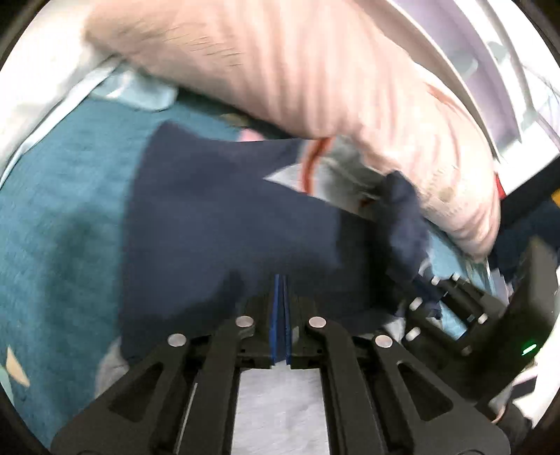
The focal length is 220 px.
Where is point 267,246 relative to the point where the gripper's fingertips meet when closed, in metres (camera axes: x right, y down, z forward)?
(-0.010, -0.018, 0.046)

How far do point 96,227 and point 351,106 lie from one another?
265 mm

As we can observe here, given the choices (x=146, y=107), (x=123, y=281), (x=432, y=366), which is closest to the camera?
(x=432, y=366)

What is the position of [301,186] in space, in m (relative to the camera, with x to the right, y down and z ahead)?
(0.022, -0.042, 0.224)

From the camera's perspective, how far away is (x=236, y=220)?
0.17m

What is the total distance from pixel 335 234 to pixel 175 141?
0.18m

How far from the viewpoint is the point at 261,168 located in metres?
0.20

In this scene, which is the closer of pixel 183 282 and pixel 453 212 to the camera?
pixel 183 282

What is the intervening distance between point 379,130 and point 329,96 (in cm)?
7.4

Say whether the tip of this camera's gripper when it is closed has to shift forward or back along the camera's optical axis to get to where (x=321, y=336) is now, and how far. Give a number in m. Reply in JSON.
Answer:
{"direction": "back", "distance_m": 0.060}

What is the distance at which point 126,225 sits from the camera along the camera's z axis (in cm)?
12.4

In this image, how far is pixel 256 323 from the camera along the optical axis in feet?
0.26

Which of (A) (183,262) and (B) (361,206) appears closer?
(A) (183,262)

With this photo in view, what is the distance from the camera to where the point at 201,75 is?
181 mm

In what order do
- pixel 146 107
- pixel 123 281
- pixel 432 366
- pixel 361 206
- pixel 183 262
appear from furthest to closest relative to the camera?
pixel 361 206 → pixel 146 107 → pixel 183 262 → pixel 123 281 → pixel 432 366

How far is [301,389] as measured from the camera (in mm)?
128

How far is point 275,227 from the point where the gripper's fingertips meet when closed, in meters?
0.07

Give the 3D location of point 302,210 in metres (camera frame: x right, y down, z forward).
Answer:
(0.022, -0.015, 0.210)

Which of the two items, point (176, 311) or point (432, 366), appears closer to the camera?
point (432, 366)

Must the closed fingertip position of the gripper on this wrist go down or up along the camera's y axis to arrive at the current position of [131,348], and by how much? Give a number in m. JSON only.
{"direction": "down", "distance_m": 0.039}

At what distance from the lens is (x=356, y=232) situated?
0.23 m

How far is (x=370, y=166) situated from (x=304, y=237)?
0.13m

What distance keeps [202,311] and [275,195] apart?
0.12m

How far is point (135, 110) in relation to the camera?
0.17 meters

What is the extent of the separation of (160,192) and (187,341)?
0.12 m

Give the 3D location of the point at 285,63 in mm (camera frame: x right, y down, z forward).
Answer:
(5, -163, 172)

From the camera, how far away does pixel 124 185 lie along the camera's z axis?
0.13 meters
